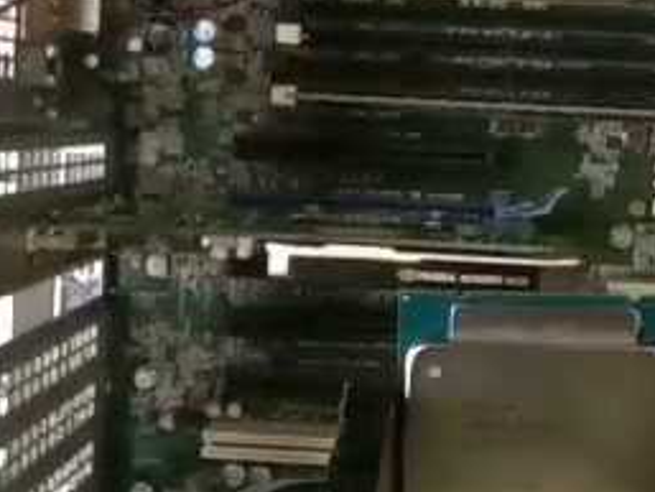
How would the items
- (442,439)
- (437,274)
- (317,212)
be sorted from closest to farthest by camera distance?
(442,439)
(437,274)
(317,212)

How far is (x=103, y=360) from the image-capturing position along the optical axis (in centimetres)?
37.3

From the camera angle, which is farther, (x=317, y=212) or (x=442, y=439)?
(x=317, y=212)

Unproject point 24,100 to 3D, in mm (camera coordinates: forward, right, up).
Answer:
(331, -95, 47)

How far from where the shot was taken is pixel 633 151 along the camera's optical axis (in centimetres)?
34.2

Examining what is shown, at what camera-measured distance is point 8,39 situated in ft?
1.052

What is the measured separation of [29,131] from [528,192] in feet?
0.535

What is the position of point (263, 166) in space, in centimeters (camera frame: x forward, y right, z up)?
(36.0, -2.2, 2.8)

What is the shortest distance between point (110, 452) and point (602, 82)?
217 millimetres

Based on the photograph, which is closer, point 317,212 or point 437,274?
point 437,274

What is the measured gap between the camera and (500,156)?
34.8 cm

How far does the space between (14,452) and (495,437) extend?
190 millimetres

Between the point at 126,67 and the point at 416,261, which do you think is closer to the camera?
the point at 416,261

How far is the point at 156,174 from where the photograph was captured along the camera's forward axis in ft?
1.204

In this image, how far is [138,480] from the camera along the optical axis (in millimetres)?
381

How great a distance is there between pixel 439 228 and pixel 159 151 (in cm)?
10.3

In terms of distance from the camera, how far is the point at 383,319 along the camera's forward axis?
0.361 meters

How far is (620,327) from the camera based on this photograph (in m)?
0.159

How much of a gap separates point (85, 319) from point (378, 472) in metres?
0.237

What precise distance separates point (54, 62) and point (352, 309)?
0.131 metres

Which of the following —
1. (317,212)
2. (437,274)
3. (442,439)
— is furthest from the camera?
(317,212)

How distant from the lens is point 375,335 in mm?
362

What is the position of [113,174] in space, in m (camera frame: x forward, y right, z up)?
(0.363, -0.073, 0.026)
